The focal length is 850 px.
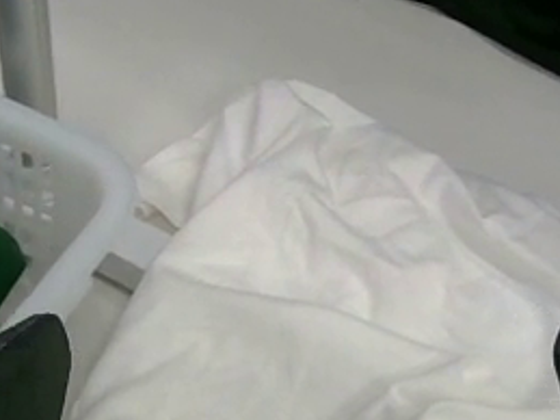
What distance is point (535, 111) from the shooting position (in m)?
0.558

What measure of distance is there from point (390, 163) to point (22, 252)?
0.650ft

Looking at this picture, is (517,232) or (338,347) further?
(517,232)

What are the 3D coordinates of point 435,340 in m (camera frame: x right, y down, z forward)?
(0.074, 0.062, 0.394)

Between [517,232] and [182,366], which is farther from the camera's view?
[517,232]

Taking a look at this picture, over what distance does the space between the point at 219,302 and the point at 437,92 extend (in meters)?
0.247

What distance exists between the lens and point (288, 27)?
0.602m

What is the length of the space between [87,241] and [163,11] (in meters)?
0.318

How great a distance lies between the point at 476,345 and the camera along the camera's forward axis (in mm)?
399

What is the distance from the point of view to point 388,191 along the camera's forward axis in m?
0.451

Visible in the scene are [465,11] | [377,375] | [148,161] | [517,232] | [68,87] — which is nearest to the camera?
[377,375]

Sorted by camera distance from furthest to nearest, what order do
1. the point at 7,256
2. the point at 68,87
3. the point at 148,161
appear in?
the point at 68,87
the point at 148,161
the point at 7,256

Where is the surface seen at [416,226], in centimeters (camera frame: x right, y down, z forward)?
(7.1, 0.9, 43.4)

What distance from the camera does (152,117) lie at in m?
0.526

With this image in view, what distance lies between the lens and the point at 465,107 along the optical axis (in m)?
0.554

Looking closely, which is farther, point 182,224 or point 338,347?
point 182,224

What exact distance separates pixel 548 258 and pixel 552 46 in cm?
22.8

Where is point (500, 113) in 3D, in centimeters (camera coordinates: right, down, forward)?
(14.7, -6.4, 55.4)

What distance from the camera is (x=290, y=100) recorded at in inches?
18.96

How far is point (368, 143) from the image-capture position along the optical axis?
479 millimetres

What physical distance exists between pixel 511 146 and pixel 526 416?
0.220 m

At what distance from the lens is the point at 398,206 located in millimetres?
444

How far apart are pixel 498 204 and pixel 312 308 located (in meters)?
0.122
